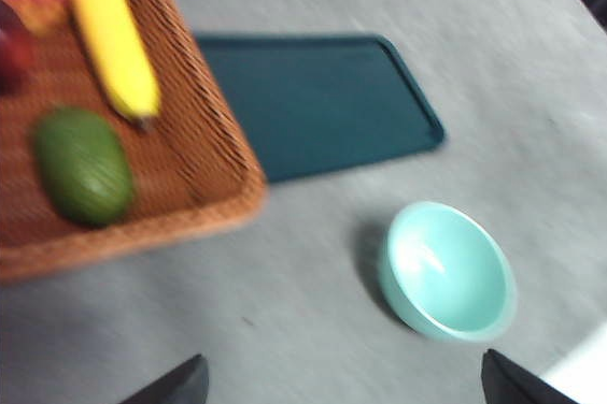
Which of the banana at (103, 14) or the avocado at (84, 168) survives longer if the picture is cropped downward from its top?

the avocado

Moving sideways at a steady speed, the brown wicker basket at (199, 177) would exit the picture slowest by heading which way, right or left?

right

